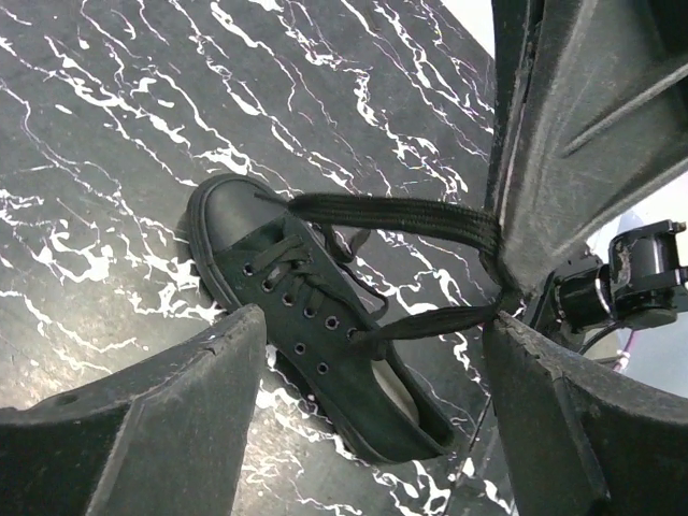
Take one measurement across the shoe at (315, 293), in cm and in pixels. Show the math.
Real size ≈ 24.7 cm
Opposite edges: (211, 178), (453, 445)
Size in the image = √((453 - 211)² + (445 - 178)²) = 360 px
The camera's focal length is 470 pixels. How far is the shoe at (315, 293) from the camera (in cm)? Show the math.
Distance = focal length × real size / size in the image = 470 × 24.7 / 360 = 32.2 cm
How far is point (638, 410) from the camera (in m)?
0.070
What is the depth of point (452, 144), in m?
0.522
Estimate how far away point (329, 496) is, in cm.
33.1
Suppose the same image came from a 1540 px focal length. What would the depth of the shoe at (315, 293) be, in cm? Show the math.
Distance = focal length × real size / size in the image = 1540 × 24.7 / 360 = 105.7 cm
